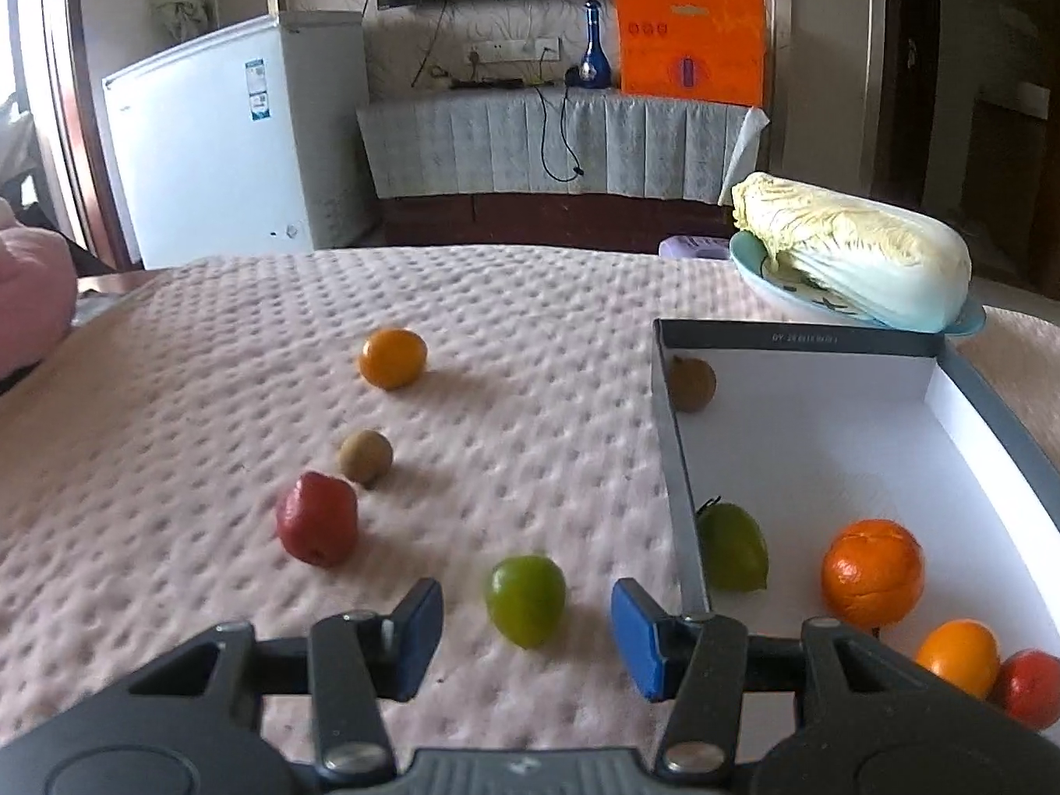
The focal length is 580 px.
In a selfie-style mirrored version of this photo, is the orange located at <874, 563> on the left side?
Yes
Dragging the mouse pointer from the red fruit located at <316, 514> to the green fruit located at <524, 588> in this image, which way would it move, left or right?
Right
For someone looking through this camera's viewfinder, is the red fruit located at <316, 514> on their left or right?
Left
Tap the orange located at <874, 563> on its side farthest from the green fruit located at <524, 588>. Does it scoot left or right as the camera sees it?
Left
